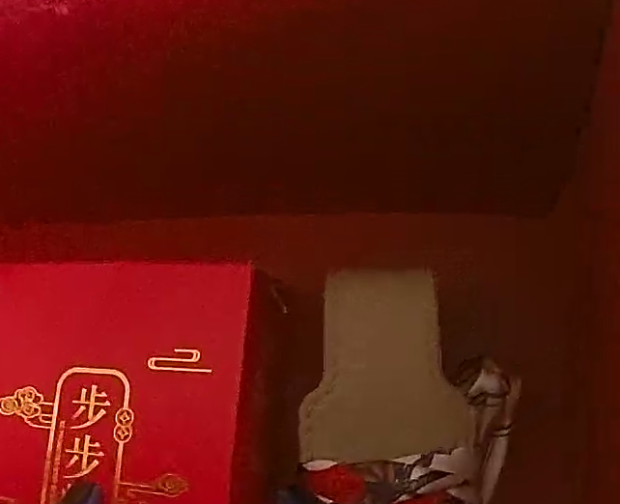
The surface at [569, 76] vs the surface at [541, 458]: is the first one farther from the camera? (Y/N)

N.

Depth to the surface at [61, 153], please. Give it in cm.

Approximately 19.7 cm.

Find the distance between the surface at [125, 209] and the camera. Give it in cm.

Approximately 23.6 cm.

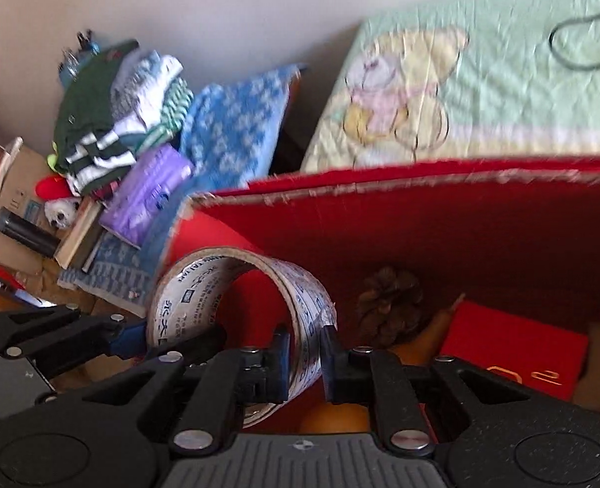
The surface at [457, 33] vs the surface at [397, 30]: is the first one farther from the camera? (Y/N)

N.

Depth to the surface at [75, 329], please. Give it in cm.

Approximately 15.0 cm.

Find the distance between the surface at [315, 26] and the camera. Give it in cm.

Approximately 53.8 cm.

